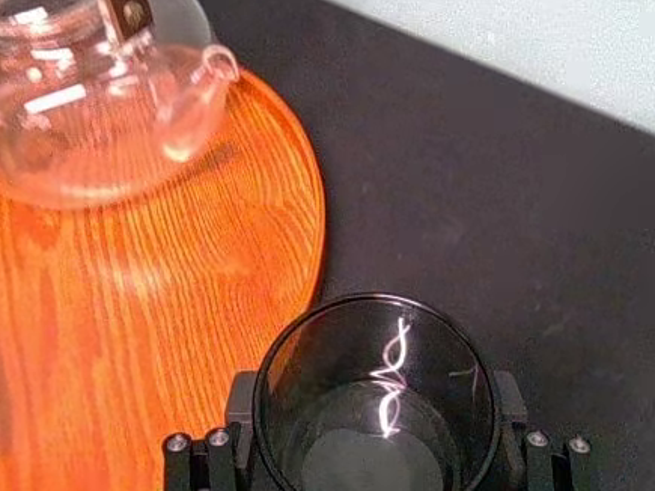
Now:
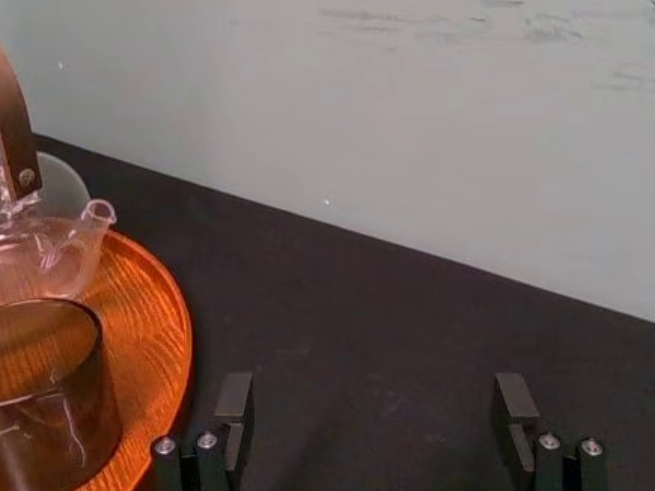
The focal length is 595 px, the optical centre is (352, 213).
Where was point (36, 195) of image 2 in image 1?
[147, 32]
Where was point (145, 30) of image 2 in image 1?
out of view
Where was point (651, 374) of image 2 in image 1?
out of view
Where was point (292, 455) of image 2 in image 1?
hidden
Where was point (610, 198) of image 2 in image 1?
out of view
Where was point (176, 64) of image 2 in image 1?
out of view
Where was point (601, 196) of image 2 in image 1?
out of view
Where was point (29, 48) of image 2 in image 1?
out of view
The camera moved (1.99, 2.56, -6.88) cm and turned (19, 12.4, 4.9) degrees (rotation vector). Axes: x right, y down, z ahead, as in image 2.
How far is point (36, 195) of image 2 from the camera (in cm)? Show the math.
In image 1: (147, 32)
Lens distortion: small
Corrected for the turn = (147, 32) rotated by (-19, -12.4, -4.9) degrees = (-7, 252)
Disparity in y = 252 - 195 = 57 px
Pixels from centre = 252 - 213 = 39 px
Depth = (focal length × move down - pixels from centre × move ahead) / disparity = (595 × 2.56 - 39 × (-6.88)) / 57 = (1523.2 - (-268.32)) / 57 = 1791.52 / 57 = 31.4 cm
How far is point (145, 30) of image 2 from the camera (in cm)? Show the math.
In image 1: out of view, so can't triangulate
Estimated depth ≈ 48.7 cm
